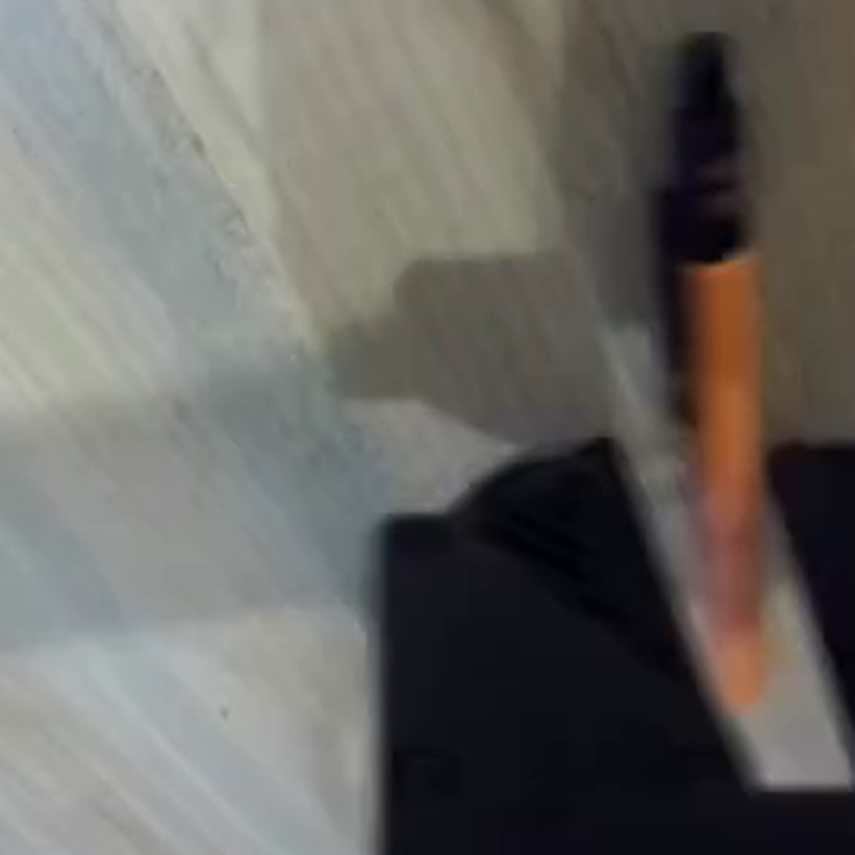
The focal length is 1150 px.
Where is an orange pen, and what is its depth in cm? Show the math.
Pixel: (707, 245)
Edge pixels: (673, 375), (759, 369)
Span in the image = sqrt((759 - 673)^2 + (375 - 369)^2) = 86 px
Physical span ≈ 1.4 cm
Depth = focal length * physical span / span in the image = 1150 * 1.4 / 86 = 18.7 cm
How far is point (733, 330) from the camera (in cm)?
18.6
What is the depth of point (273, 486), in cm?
20.8
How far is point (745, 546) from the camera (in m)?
0.216
